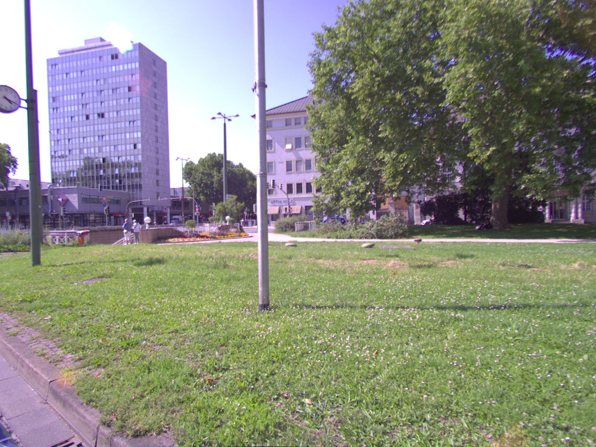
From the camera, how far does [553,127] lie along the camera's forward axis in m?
19.2

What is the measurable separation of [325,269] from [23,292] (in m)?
5.96

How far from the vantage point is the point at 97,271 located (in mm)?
8823

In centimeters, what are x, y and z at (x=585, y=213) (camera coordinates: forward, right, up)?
(5333, 3859, 135)

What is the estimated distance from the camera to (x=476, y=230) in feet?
94.3

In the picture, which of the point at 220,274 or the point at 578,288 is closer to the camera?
the point at 578,288

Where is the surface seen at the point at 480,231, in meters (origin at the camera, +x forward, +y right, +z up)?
(27.48, 12.91, -0.52)

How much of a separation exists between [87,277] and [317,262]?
529cm

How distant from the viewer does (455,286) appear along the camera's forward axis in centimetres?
618

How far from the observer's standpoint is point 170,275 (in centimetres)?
754

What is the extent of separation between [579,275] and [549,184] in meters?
14.9

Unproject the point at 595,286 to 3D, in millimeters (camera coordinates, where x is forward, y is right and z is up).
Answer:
(6018, 4500, -924)

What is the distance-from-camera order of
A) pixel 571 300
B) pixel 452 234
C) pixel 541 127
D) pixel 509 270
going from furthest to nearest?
pixel 452 234, pixel 541 127, pixel 509 270, pixel 571 300

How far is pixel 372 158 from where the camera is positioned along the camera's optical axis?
24.9 meters

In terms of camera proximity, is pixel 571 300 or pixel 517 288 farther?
pixel 517 288

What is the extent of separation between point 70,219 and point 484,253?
8227cm

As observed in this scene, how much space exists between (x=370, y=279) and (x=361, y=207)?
67.8 ft

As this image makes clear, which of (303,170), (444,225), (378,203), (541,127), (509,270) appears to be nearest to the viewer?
(509,270)

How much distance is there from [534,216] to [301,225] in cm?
2118

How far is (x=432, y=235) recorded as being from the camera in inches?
988

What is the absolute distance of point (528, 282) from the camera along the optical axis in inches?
254

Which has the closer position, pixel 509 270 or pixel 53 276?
pixel 509 270

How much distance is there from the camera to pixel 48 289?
6.88 m
